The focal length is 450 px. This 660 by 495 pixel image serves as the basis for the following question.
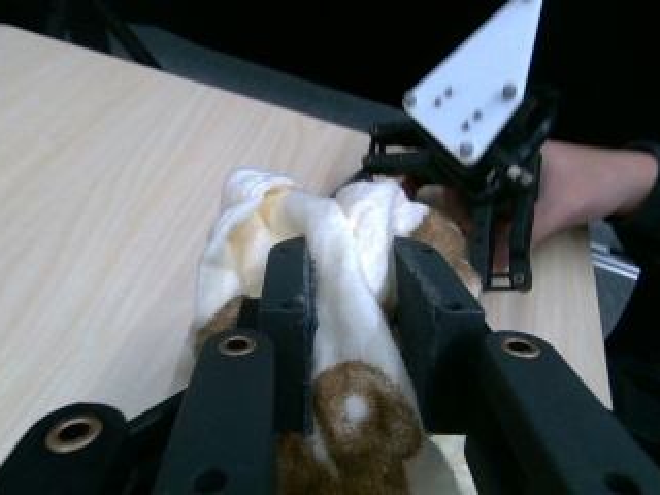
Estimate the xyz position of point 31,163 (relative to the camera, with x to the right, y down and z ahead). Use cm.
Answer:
(-22.2, -6.2, 32.2)

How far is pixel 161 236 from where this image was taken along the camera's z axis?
0.300 meters

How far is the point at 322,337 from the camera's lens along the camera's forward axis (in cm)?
8.9

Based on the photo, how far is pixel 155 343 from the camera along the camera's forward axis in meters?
0.251

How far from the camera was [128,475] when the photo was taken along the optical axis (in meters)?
0.059

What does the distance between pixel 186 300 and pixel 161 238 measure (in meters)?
0.054

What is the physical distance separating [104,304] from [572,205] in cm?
29.9

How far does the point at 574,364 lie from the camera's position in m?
0.291

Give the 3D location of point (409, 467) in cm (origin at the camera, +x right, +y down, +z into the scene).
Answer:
(1.4, 3.8, 7.7)

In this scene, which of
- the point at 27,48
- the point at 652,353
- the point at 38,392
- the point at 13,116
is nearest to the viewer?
the point at 38,392

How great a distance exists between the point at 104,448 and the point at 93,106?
0.394 m

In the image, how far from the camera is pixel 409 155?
0.302 metres

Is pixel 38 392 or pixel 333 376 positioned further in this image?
pixel 38 392

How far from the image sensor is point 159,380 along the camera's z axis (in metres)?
0.238

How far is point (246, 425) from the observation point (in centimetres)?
5.5

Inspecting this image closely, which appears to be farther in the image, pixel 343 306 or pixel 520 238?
pixel 520 238

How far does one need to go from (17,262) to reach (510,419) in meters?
0.301

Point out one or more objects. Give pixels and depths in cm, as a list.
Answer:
- cloth (328,256): 9.8 cm
